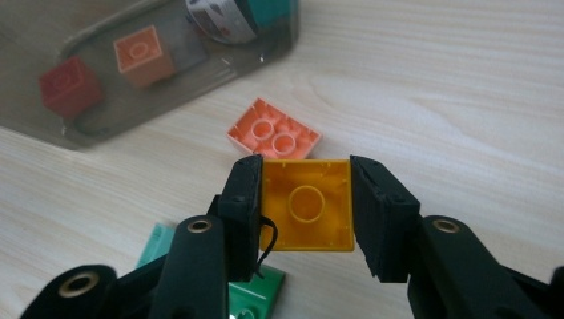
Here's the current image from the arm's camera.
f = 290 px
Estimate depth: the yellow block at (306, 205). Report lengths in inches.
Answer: Maybe 4.0 in.
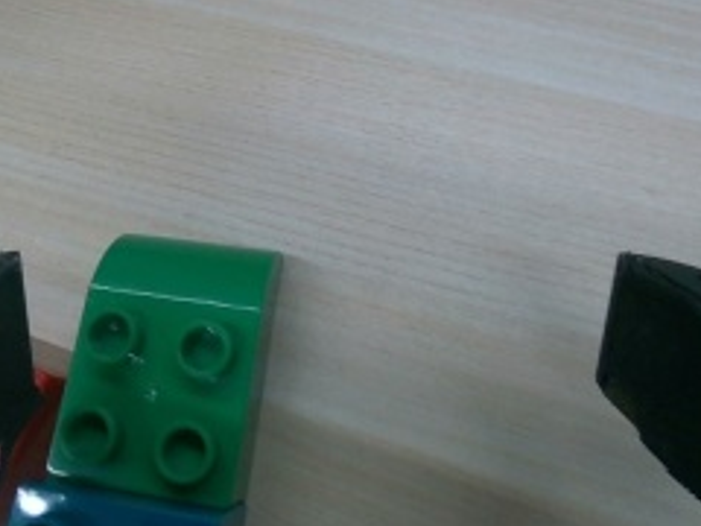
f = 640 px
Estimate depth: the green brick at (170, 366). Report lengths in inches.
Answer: Maybe 4.1 in.
